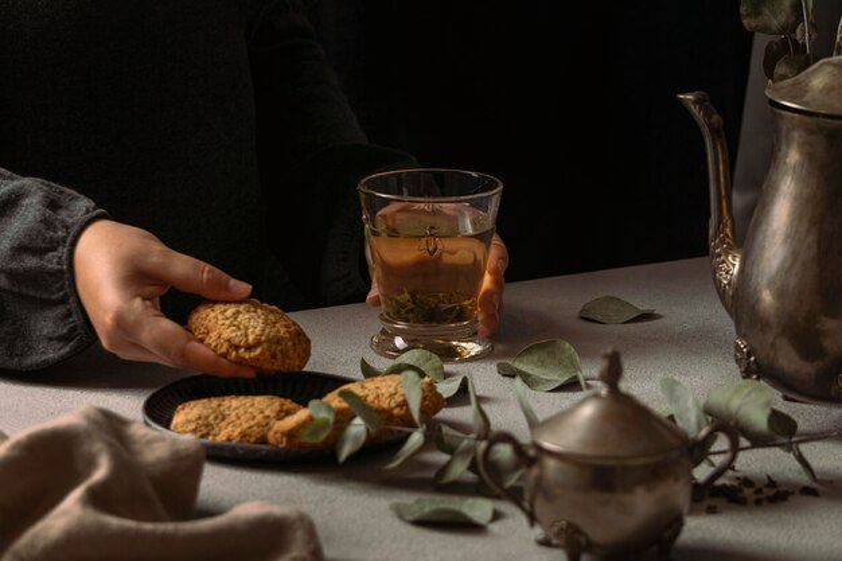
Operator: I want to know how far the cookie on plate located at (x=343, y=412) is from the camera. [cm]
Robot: ~101.6cm
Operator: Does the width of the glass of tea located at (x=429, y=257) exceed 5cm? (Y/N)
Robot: Y
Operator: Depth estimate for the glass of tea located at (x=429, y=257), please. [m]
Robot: ~1.202m
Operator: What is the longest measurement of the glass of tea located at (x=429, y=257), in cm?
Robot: ~10.9cm
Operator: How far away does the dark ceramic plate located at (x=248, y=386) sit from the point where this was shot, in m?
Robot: ~1.107m
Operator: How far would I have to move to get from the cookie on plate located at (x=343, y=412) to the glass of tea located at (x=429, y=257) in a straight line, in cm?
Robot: ~20.7cm
